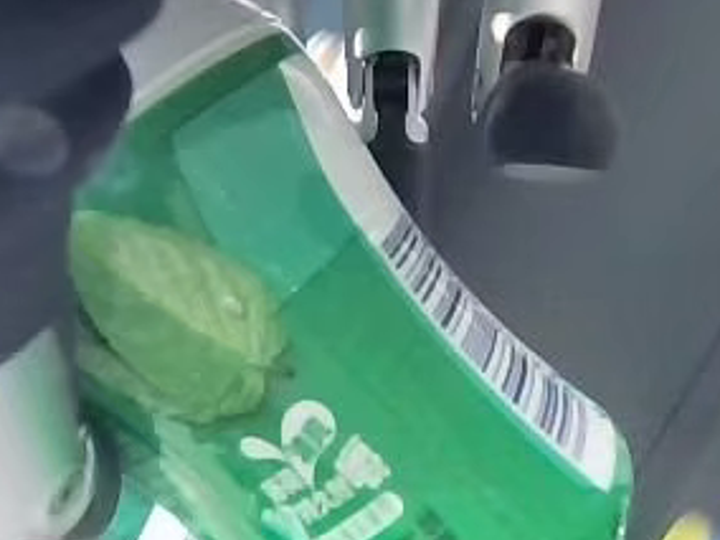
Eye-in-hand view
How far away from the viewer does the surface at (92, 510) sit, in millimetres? 105 mm
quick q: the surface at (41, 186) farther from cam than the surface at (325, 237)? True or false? false
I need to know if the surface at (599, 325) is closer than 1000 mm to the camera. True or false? true
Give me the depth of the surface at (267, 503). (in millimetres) 103 mm
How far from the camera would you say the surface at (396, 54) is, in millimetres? 150 mm
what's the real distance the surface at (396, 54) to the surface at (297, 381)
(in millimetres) 74 mm
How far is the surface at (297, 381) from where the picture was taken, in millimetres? 104 mm
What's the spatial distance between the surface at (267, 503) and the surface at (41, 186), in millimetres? 54 mm
